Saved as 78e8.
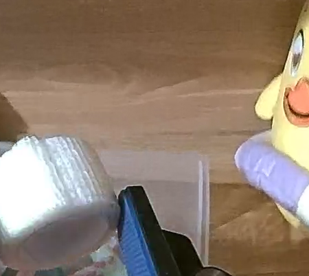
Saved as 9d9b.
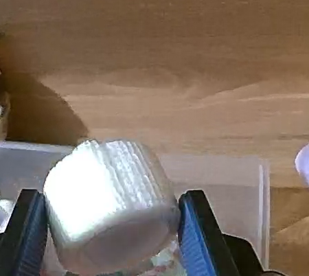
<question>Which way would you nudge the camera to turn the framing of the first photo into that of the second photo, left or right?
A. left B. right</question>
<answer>A</answer>
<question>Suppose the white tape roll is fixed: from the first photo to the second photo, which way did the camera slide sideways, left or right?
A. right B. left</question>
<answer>B</answer>
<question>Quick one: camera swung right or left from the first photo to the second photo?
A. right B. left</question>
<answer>B</answer>
